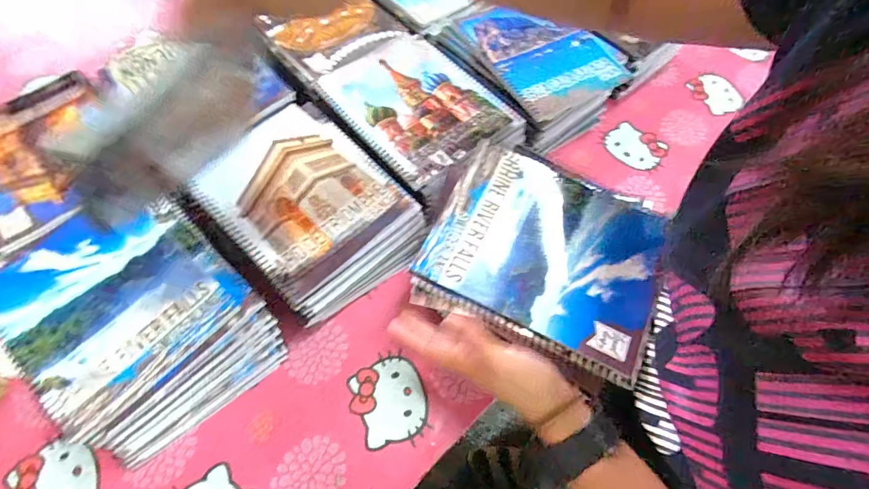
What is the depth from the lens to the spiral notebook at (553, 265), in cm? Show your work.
Edge pixels: (433, 225), (652, 320)
Physical size parallel to the image plane ≈ 21.2 cm
Size in pixels = √((652 − 433)² + (320 − 225)²) = 239 px
Focal length ≈ 410 px
Depth = focal length × physical size ÷ size in pixels = 410 × 21.2 ÷ 239 = 36.4 cm
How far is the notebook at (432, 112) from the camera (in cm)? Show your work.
Edge pixels: (316, 83), (523, 139)
Physical size parallel to the image plane ≈ 25.5 cm
Size in pixels = √((523 − 316)² + (139 − 83)²) = 214 px
Depth = focal length × physical size ÷ size in pixels = 410 × 25.5 ÷ 214 = 48.9 cm
